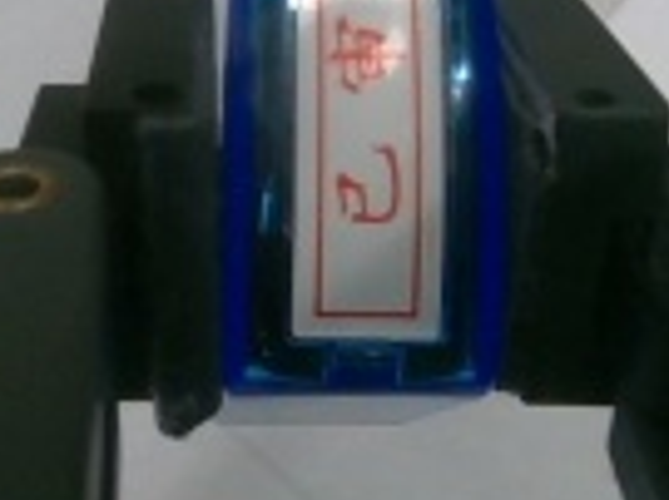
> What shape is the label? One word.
Rectangular
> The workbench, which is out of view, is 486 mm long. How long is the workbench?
486 mm long
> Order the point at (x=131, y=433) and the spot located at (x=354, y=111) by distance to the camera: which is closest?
spot located at (x=354, y=111)
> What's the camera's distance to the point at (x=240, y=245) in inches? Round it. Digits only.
4
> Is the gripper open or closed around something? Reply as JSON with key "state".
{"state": "closed around something"}
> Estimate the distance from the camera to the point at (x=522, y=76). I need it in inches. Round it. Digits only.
4
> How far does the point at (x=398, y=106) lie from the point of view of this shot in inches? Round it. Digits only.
4
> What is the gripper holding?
It is holding a shiny blue object with a white label.
